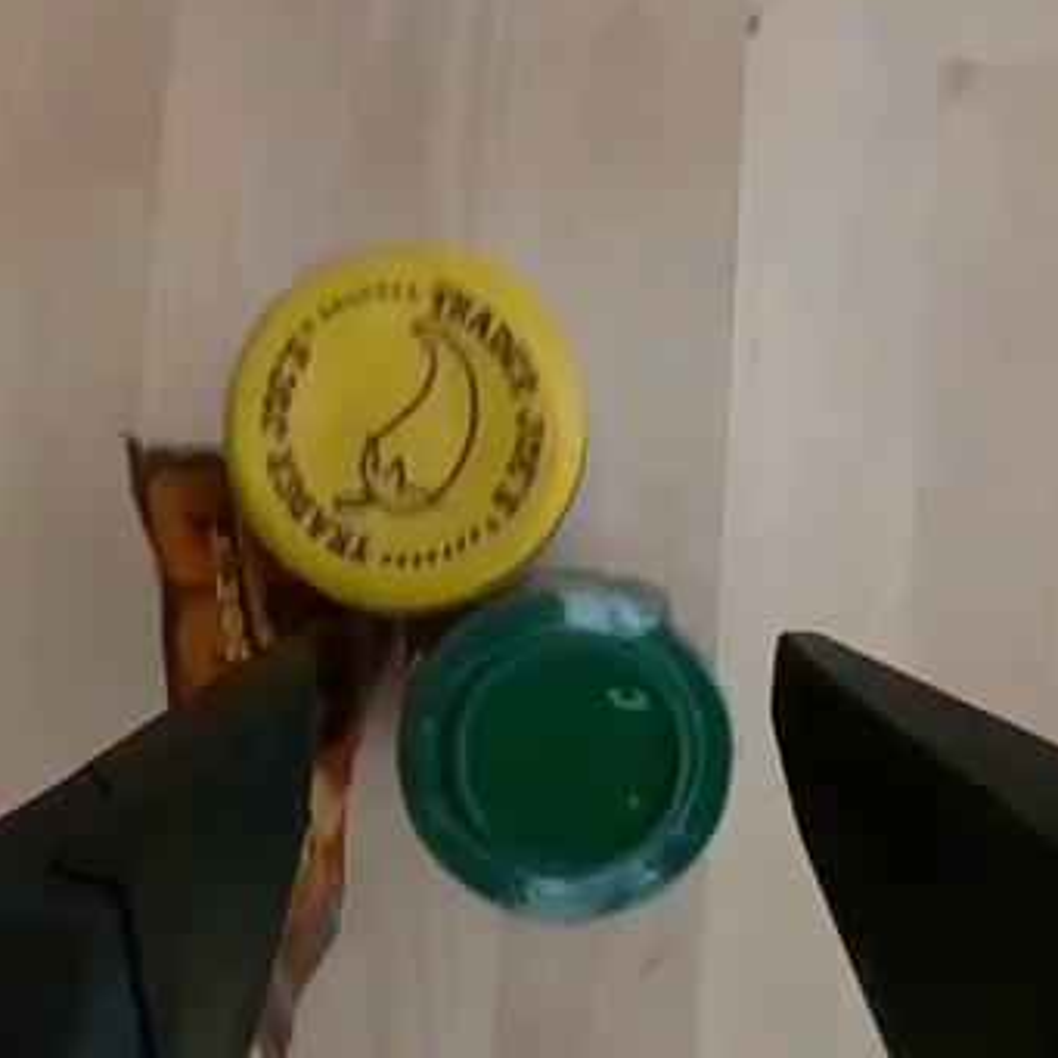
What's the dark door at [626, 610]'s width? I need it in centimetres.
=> not in view
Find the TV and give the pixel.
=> no TV visible
